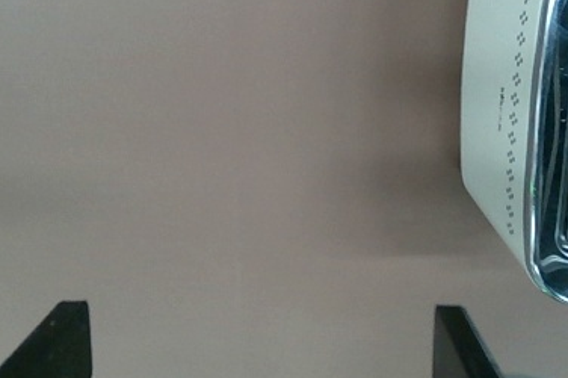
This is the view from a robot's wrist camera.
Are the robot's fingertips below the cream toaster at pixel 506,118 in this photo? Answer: yes
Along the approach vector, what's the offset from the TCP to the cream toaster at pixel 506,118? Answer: 239mm
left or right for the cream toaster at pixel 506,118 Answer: right
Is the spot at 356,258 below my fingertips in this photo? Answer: no
